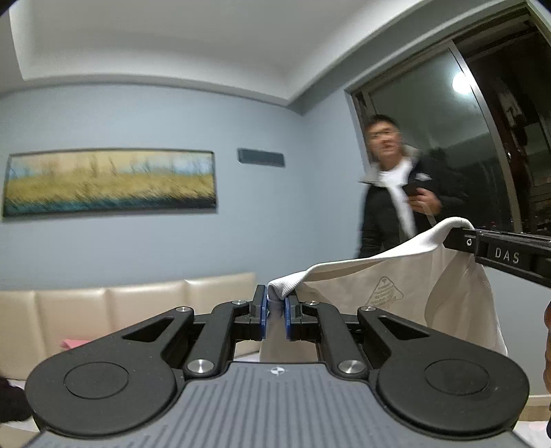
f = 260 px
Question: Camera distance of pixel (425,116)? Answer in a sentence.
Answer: Looking through the camera, pixel (425,116) is about 50.9 in away.

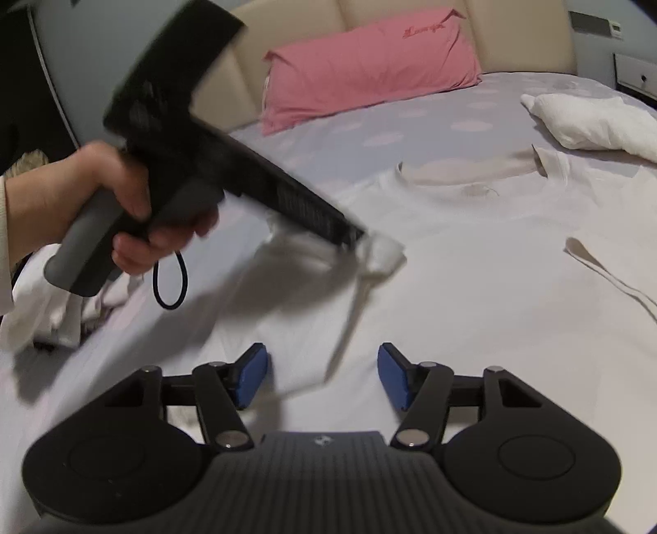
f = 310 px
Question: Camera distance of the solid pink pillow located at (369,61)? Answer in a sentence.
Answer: Looking through the camera, the solid pink pillow located at (369,61) is about 28.2 in away.

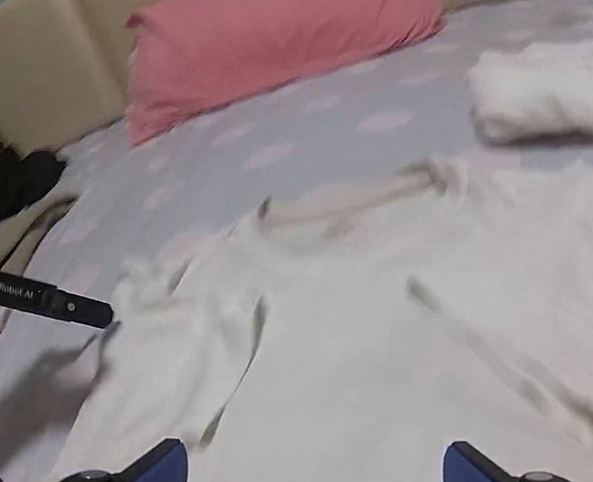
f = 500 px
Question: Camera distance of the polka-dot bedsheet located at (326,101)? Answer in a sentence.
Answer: Looking through the camera, the polka-dot bedsheet located at (326,101) is about 29.2 in away.

